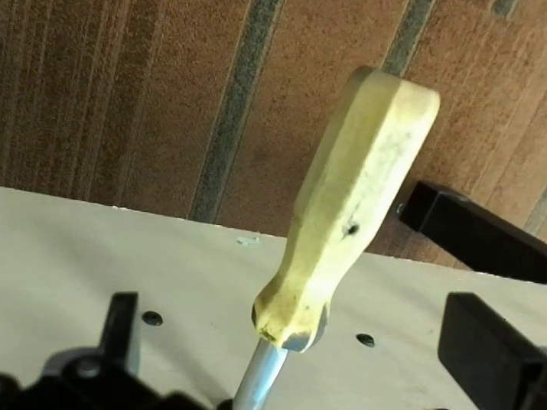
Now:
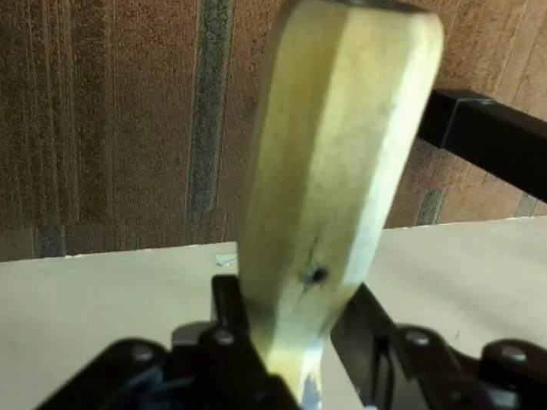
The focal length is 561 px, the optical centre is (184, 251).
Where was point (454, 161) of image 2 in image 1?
[427, 248]
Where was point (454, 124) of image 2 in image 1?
[433, 211]
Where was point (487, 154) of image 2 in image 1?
[458, 244]
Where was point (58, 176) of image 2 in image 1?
[74, 180]
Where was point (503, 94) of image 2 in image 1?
[478, 198]
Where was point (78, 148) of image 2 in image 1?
[99, 159]
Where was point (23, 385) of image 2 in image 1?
[83, 276]
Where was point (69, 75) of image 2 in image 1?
[107, 91]
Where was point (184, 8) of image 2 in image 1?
[221, 58]
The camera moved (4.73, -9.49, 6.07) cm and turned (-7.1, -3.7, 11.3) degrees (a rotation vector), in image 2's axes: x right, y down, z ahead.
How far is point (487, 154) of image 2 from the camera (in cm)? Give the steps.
Match in image 1: (458, 244)
Lens distortion: small
Corrected for the turn = (458, 244) rotated by (7.1, 3.7, -11.3) degrees = (495, 113)
Disparity in y = 113 − 154 = -41 px
Pixels from centre = 113 − 251 = -138 px
Depth = (focal length × move down − pixels from centre × move ahead) / disparity = (561 × (-9.49) − (-138) × 6.07) / (-41) = (-5323.89 − (-837.66)) / (-41) = -4486.23 / (-41) = 109.4 cm
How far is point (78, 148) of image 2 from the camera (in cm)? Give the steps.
Match in image 1: (99, 159)
Lens distortion: small
Corrected for the turn = (99, 159) rotated by (7.1, 3.7, -11.3) degrees = (110, 103)
Disparity in y = 103 − 148 = -45 px
Pixels from centre = 103 − 251 = -148 px
Depth = (focal length × move down − pixels from centre × move ahead) / disparity = (561 × (-9.49) − (-148) × 6.07) / (-45) = (-5323.89 − (-898.36)) / (-45) = -4425.53 / (-45) = 98.3 cm
